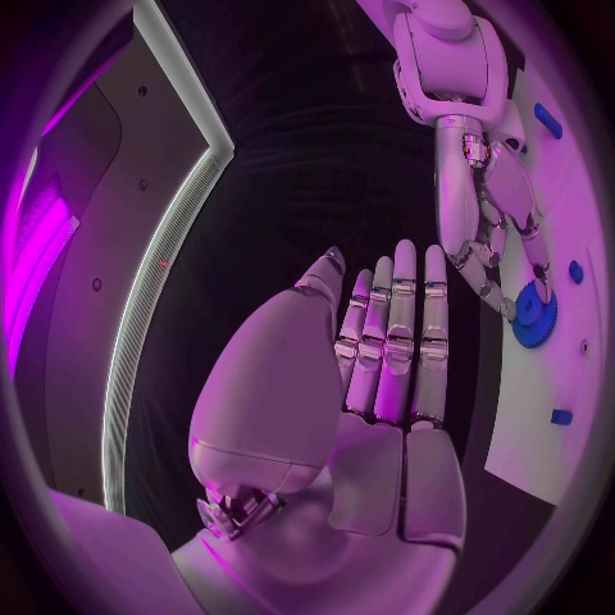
- Estimate how far from the lens point (210, 253) is. In metres, please.
- Close to 0.981 metres.
- What's the depth to point (171, 221) (metres)?
- Around 1.026 metres.
- Point (171, 221) and point (245, 213): distance (metres)?
- Around 0.661 metres.
- What is the distance between the camera and point (213, 229) (metres)?
- 1.043 metres.
